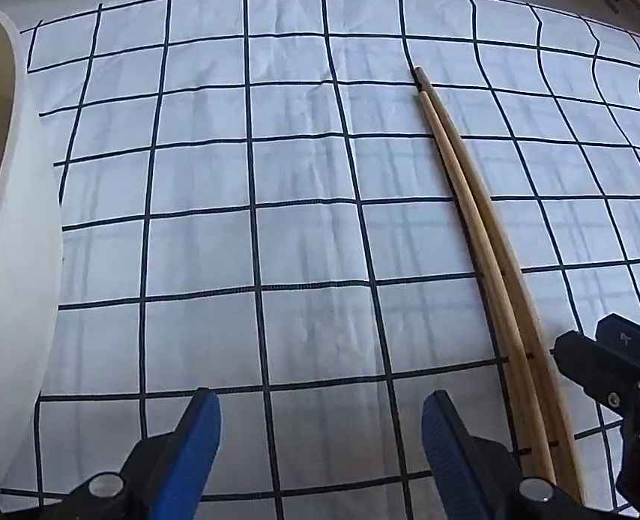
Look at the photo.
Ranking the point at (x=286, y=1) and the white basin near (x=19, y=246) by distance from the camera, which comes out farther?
the point at (x=286, y=1)
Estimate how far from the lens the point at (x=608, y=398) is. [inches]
5.1 inches
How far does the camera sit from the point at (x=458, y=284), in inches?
7.4 inches
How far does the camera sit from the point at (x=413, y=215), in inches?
8.0 inches
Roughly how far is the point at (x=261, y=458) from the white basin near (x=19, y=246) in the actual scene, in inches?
4.2 inches
